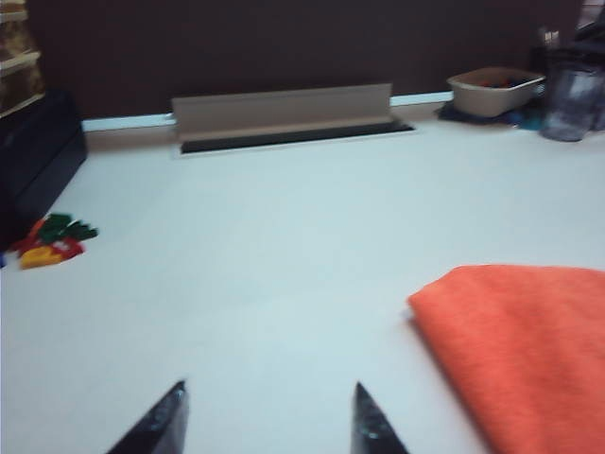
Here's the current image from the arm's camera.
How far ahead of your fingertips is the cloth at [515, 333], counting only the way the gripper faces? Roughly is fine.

153 millimeters

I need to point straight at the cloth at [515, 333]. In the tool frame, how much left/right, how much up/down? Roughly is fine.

144 millimeters to the right / 120 millimeters down

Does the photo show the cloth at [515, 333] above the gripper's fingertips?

yes

